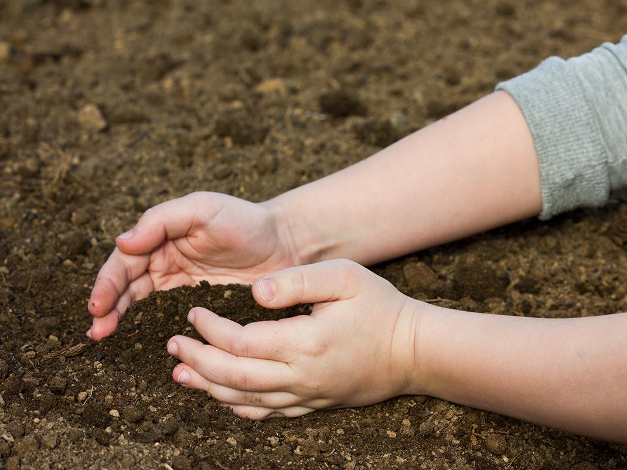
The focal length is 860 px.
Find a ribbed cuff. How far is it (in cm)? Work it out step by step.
Location: (562, 137)
Endpoints: (541, 63), (582, 205)
Apparent size = √((582 − 541)² + (205 − 63)²) = 148 px
Physical size ≈ 7.8 cm
Depth = focal length × physical size / apparent size = 860 × 7.8 / 148 = 45.3 cm
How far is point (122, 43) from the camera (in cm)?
65.9
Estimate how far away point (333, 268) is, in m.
0.392
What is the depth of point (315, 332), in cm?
38.4
